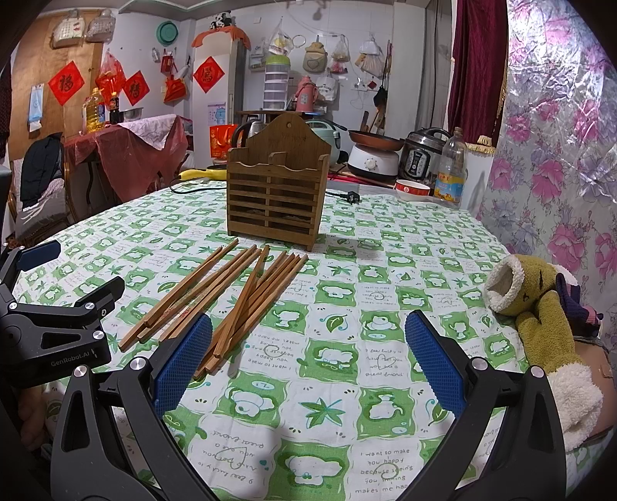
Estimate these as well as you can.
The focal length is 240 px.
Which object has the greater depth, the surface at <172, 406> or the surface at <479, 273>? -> I'd go with the surface at <479, 273>.
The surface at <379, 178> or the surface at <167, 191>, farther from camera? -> I'd go with the surface at <379, 178>.
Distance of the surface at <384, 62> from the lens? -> Roughly 178.9 centimeters.
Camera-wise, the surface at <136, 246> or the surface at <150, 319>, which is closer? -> It looks like the surface at <150, 319> is nearer.
